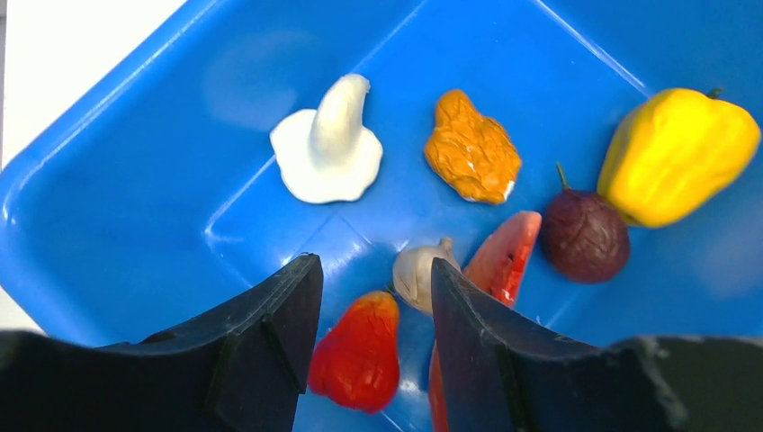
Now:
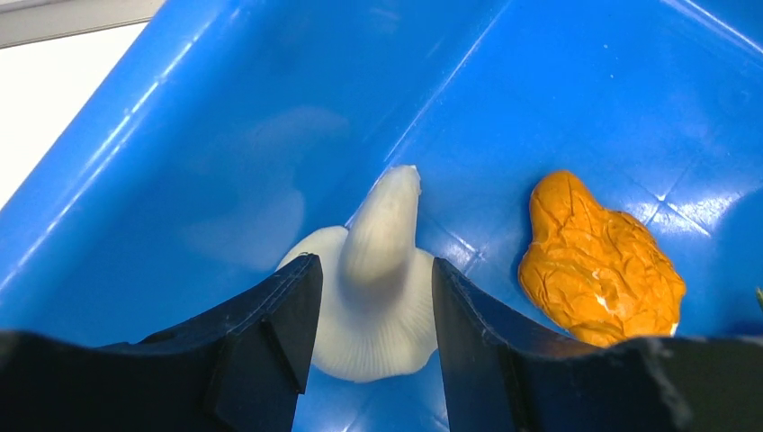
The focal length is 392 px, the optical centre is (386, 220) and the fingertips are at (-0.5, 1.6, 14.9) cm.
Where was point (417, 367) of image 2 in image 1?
[355, 195]
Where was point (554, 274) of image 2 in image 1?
[444, 146]
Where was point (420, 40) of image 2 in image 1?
out of view
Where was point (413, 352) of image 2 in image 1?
[354, 188]
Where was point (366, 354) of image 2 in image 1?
[325, 187]
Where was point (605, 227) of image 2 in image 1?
[477, 122]
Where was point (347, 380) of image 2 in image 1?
[311, 202]
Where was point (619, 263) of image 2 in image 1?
[482, 142]
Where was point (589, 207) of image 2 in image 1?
[469, 110]
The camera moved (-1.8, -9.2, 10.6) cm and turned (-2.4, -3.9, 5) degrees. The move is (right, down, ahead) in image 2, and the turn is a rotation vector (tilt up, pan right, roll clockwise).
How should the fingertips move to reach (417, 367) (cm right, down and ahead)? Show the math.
Match in image 1: (355, 195)
Lens distortion: small
Corrected for the turn = (355, 195) rotated by (2.4, 3.9, -5) degrees = (379, 180)
Parallax in y = 180 - 367 = -187 px
Pixels from centre = 180 - 220 = -40 px
Depth = (focal length * move down - pixels from centre * move ahead) / parallax = (392 * (-9.2) - (-40) * 10.6) / (-187) = (-3606.4 - (-424)) / (-187) = -3182.4 / (-187) = 17.0 cm
Right of the camera = (x - centre x) * depth / focal length = (417 - 386) * 17.0 / 392 = 1.3 cm
Down from the camera = (y - centre y) * depth / focal length = (367 - 220) * 17.0 / 392 = 6.4 cm
From the fingertips = (right, down, depth) - fingertips = (1.3, 6.4, 17.0) - (-0.5, 1.6, 14.9) = (1.8, 4.8, 2.1) cm
Between the fingers? no
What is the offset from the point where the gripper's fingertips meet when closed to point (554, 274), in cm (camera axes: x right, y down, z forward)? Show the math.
Match in image 1: (444, 146)
Lens distortion: small
Corrected for the turn = (444, 146) rotated by (2.4, 3.9, -5) degrees = (465, 122)
Parallax in y = 122 - 274 = -152 px
Pixels from centre = 122 - 220 = -98 px
Depth = (focal length * move down - pixels from centre * move ahead) / parallax = (392 * (-9.2) - (-98) * 10.6) / (-152) = (-3606.4 - (-1038.8)) / (-152) = -2567.6 / (-152) = 16.9 cm
Right of the camera = (x - centre x) * depth / focal length = (554 - 386) * 16.9 / 392 = 7.2 cm
Down from the camera = (y - centre y) * depth / focal length = (274 - 220) * 16.9 / 392 = 2.3 cm
From the fingertips = (right, down, depth) - fingertips = (7.2, 2.3, 16.9) - (-0.5, 1.6, 14.9) = (7.7, 0.7, 2.0) cm
Between the fingers? no
